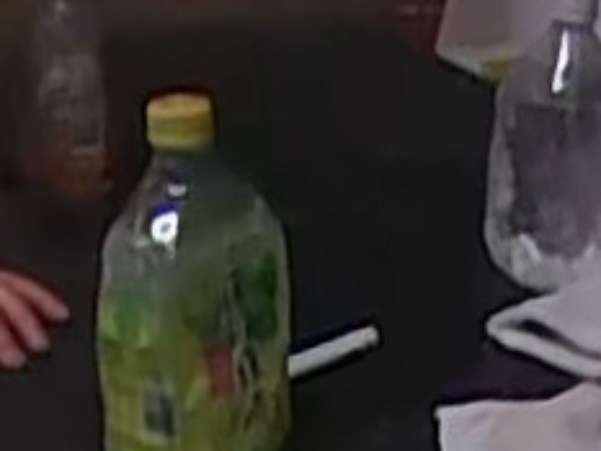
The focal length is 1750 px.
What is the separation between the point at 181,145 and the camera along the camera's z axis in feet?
2.735

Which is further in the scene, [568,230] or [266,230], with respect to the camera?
[568,230]

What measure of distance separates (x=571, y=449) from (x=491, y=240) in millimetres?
321

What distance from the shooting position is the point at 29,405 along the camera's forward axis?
3.229ft

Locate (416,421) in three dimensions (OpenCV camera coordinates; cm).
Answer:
(6.3, 10.6, 94.7)

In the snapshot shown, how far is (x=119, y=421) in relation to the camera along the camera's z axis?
2.753ft

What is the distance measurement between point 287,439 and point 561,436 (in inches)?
5.50

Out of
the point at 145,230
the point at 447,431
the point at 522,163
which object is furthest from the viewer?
the point at 522,163

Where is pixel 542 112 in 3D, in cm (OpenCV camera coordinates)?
(15.6, -7.3, 111.7)

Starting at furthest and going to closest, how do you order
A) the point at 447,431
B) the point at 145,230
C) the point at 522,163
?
the point at 522,163
the point at 447,431
the point at 145,230

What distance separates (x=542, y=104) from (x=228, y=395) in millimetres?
367

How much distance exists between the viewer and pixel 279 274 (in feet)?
2.881

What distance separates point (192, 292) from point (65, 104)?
493 millimetres

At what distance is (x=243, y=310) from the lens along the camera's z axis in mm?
839

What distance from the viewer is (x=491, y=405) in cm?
94.9

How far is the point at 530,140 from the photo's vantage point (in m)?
1.130

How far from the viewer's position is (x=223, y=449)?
857 mm

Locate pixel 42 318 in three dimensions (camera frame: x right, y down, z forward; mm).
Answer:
(-157, 57, 1087)

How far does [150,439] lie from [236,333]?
65 millimetres

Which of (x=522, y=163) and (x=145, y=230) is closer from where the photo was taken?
(x=145, y=230)

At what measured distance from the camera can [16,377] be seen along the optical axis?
3.303 ft

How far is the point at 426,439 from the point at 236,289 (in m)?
0.177

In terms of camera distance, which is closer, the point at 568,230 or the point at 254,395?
the point at 254,395
